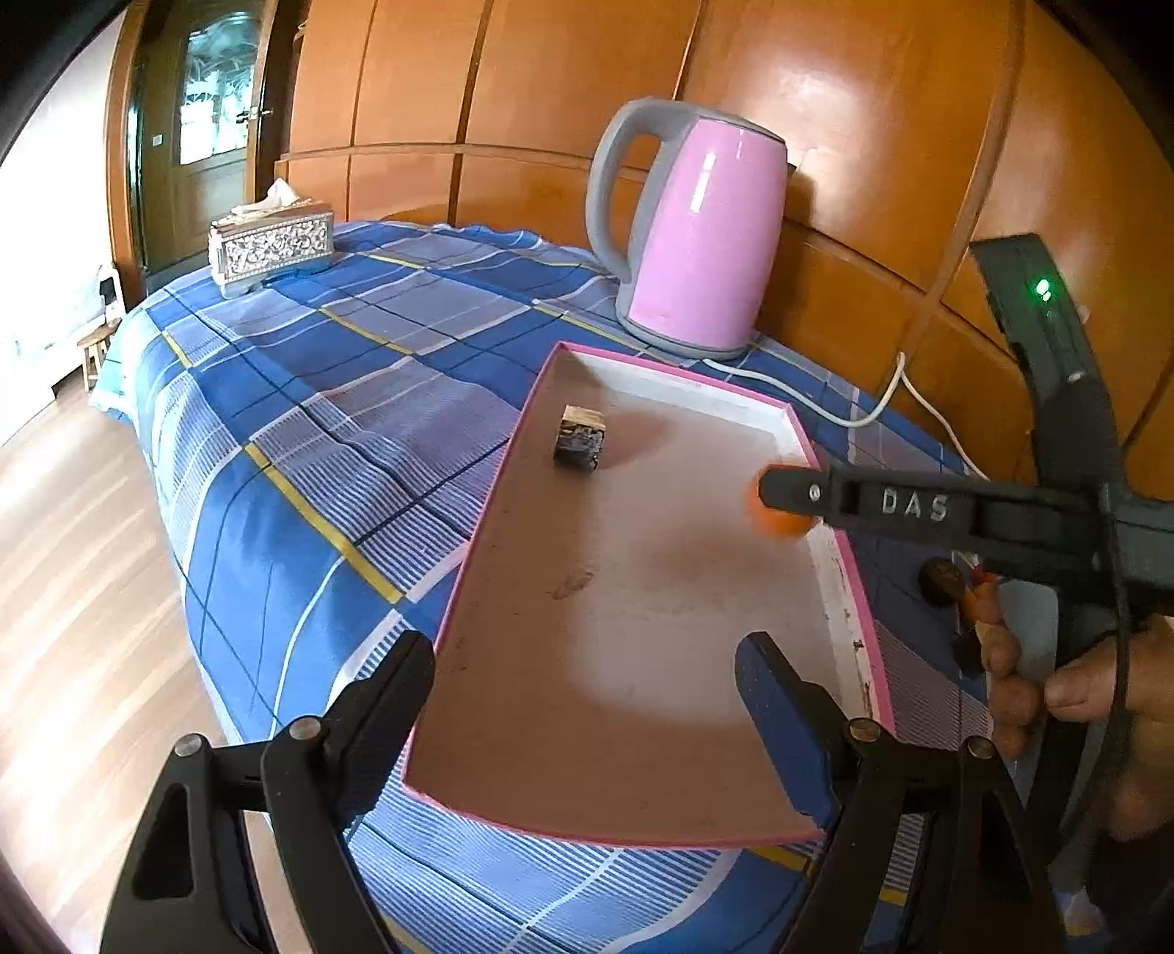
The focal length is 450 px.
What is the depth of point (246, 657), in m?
0.191
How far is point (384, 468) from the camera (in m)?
0.229
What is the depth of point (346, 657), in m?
0.165
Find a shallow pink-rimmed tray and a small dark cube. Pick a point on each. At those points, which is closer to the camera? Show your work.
Shallow pink-rimmed tray: at (585, 710), depth ≈ 16.2 cm
Small dark cube: at (580, 428), depth ≈ 23.8 cm
Compare the depths: 16.2 < 23.8
Closer: shallow pink-rimmed tray
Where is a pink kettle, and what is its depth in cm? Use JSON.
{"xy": [706, 223], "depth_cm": 32.0}
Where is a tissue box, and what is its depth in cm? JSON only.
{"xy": [250, 246], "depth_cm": 36.4}
